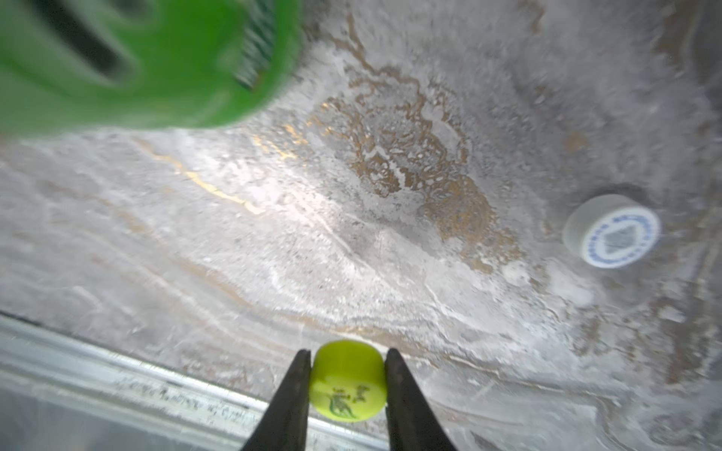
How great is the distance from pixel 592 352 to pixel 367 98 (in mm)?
196

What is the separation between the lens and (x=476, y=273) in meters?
0.14

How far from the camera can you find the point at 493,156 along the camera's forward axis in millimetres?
111

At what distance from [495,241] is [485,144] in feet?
0.15

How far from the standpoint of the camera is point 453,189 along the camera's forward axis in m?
0.12

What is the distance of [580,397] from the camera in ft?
0.57

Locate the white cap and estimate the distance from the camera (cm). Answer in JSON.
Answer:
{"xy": [614, 231], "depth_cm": 10.9}

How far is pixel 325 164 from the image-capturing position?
0.12 metres

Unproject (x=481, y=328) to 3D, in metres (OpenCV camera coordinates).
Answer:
(0.080, 0.061, 0.154)

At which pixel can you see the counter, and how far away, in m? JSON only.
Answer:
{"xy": [351, 234], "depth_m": 0.133}

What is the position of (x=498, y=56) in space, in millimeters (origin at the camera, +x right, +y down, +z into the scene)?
(57, -58, 96)

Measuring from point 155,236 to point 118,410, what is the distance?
0.605 feet

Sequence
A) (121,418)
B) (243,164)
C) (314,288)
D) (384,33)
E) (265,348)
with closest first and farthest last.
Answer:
(384,33)
(243,164)
(314,288)
(265,348)
(121,418)

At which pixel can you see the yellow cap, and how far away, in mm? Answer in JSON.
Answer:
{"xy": [348, 381], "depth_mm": 81}

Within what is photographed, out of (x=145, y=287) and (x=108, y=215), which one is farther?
(x=145, y=287)

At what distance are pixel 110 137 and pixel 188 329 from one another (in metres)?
0.12

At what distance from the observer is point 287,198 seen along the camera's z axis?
5.00 inches

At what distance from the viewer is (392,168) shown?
117 mm

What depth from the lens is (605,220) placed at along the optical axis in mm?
108
